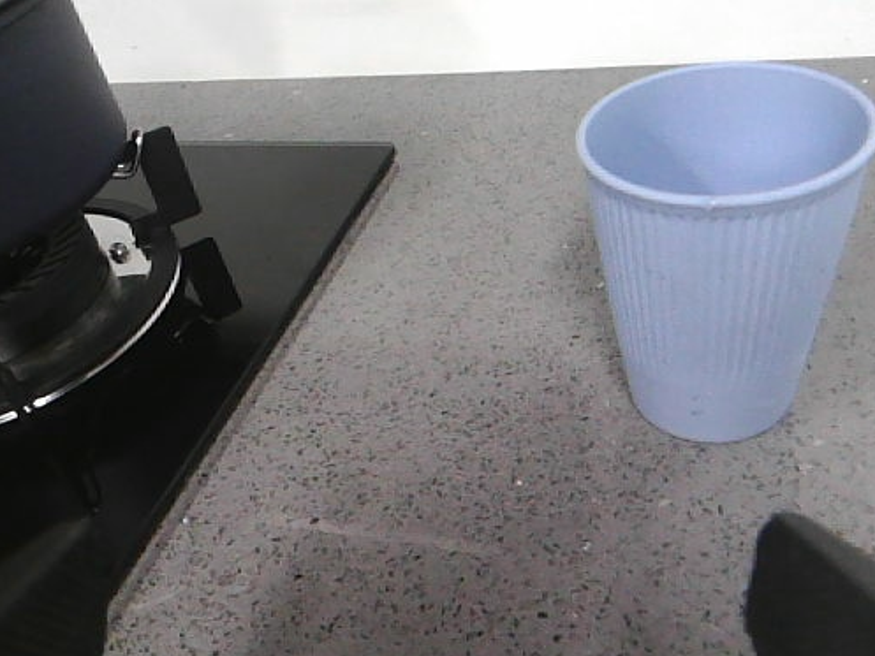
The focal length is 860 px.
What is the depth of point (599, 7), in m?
0.524
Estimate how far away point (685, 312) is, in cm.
25.4
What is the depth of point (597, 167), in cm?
24.4
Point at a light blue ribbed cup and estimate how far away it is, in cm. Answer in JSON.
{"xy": [727, 166], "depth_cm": 29.0}
